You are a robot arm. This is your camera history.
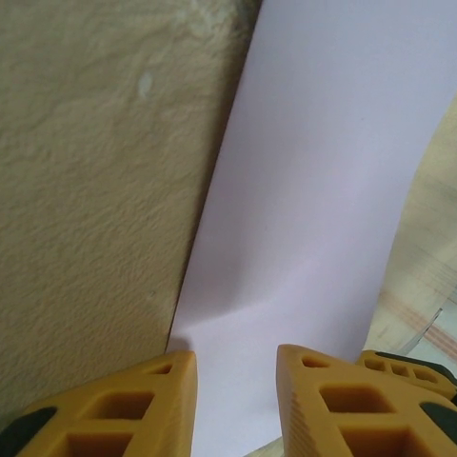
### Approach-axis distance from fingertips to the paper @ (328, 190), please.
20 mm

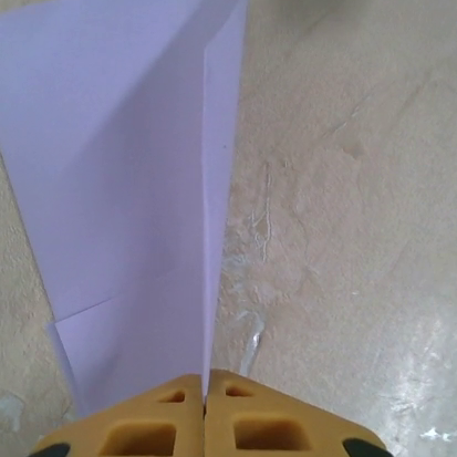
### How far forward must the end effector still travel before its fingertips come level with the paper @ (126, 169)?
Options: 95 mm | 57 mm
57 mm

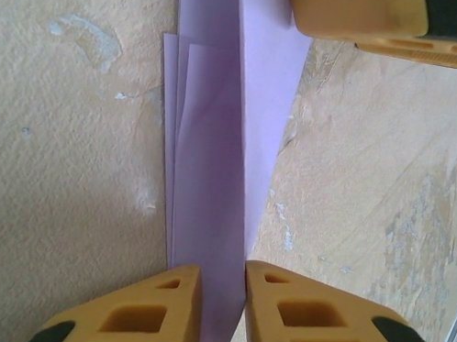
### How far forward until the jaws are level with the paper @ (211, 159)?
12 mm

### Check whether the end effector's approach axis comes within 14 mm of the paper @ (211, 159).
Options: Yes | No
No

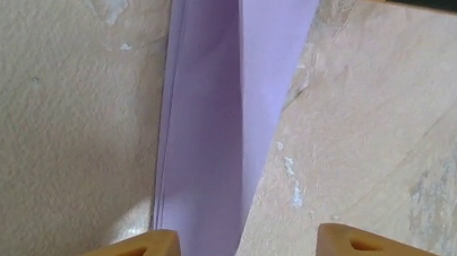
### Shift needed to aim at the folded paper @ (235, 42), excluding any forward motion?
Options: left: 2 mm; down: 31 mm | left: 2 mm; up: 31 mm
left: 2 mm; up: 31 mm

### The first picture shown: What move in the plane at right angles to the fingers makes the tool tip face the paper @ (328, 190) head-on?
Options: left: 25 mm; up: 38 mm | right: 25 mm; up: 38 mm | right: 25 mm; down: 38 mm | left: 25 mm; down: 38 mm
right: 25 mm; up: 38 mm

